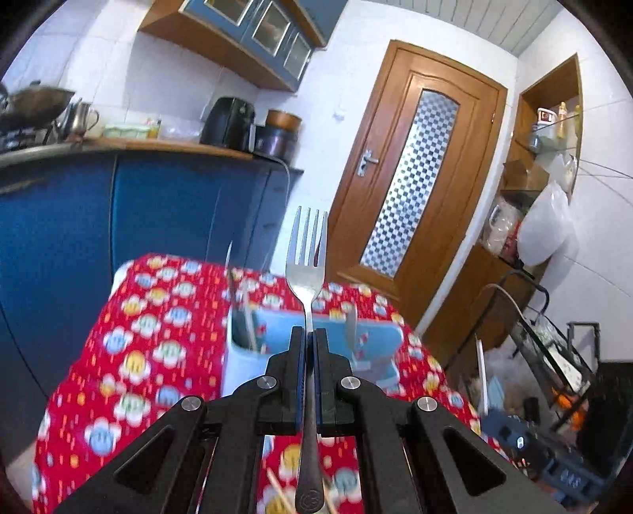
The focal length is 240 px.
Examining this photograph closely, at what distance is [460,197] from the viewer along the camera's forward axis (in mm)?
1271

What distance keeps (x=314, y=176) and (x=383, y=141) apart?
0.509 m

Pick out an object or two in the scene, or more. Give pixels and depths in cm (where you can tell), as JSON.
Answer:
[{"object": "wooden door", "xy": [415, 178], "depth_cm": 134.0}, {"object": "cluttered rack", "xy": [554, 356]}, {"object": "metal fork", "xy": [306, 278], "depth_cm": 14.9}, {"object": "red flowered cloth", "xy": [139, 356], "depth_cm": 22.6}, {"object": "light blue utensil caddy", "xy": [380, 336], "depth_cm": 28.0}]

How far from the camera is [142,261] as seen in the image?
396 mm

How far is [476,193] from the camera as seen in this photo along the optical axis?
3.997 feet

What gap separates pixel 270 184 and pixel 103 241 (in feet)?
3.030

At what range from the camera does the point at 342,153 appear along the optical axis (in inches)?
55.75

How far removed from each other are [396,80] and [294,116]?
72.6 cm

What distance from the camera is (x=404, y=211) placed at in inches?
56.09

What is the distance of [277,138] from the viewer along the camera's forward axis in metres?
1.272

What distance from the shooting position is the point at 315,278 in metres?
0.151

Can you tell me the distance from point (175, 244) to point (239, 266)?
580 millimetres

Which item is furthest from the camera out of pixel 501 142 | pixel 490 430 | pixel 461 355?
pixel 501 142

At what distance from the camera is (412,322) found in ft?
5.259

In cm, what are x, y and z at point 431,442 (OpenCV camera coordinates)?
(3.3, 4.7, 4.9)

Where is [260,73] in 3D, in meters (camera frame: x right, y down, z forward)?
(-0.293, -1.145, 1.054)

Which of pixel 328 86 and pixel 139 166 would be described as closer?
pixel 139 166

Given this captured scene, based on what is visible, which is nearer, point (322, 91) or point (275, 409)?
point (275, 409)
